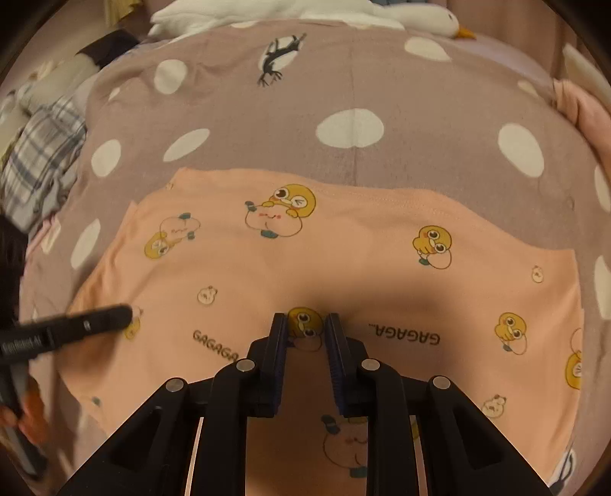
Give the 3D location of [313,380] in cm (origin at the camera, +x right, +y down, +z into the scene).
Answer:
(0.4, 5.8, 10.6)

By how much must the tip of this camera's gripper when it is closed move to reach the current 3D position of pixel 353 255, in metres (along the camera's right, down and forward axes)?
(0.027, -0.040, 0.004)

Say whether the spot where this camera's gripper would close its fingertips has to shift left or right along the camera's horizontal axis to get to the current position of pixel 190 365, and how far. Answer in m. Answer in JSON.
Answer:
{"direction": "left", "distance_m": 0.067}

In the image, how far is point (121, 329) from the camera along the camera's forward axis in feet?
0.432

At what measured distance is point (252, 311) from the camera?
0.127 meters

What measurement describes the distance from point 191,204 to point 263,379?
0.503ft

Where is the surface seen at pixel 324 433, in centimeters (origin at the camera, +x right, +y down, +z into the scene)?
(0.9, 8.2, 9.2)

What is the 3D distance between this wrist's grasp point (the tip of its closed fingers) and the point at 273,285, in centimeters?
3.0

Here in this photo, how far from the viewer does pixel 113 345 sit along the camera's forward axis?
128 mm

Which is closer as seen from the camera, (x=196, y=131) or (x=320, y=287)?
(x=320, y=287)

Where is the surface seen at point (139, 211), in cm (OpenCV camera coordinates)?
(-15.7, -4.8, 18.0)

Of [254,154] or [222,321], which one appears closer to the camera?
[222,321]

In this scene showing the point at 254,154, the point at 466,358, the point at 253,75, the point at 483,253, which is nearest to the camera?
the point at 466,358

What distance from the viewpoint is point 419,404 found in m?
0.065

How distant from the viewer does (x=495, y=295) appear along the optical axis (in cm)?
10.4

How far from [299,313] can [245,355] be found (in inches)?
1.47

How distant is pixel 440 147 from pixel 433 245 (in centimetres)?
11.8

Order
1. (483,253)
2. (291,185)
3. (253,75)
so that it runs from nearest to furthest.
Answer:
(483,253) < (291,185) < (253,75)

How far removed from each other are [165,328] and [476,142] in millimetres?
312

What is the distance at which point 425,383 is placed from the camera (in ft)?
0.237

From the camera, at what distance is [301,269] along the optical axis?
0.135 meters

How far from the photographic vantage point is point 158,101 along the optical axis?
269mm

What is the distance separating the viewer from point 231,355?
0.116 meters

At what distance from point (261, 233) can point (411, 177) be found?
4.83 inches

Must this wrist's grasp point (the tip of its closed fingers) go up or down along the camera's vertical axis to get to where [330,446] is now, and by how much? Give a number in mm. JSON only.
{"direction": "down", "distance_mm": 53}

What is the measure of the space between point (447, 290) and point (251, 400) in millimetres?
112

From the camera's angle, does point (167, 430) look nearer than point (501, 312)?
Yes
